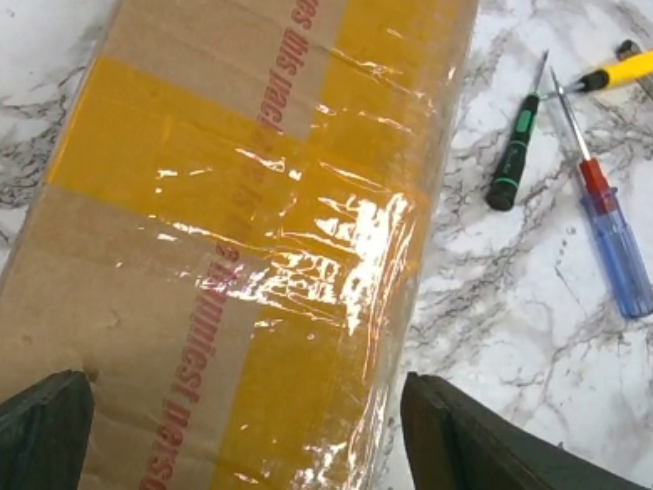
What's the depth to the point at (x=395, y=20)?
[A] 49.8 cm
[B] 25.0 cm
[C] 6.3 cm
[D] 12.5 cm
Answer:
[B]
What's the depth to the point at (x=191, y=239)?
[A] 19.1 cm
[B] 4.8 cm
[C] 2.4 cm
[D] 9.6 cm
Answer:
[A]
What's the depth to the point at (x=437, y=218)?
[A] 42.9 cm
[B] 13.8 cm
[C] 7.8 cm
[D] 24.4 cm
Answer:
[A]
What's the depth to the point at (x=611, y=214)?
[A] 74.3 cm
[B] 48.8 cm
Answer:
[B]
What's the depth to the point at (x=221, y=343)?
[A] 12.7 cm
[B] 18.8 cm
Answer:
[B]
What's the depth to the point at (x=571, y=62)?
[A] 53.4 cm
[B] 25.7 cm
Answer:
[A]
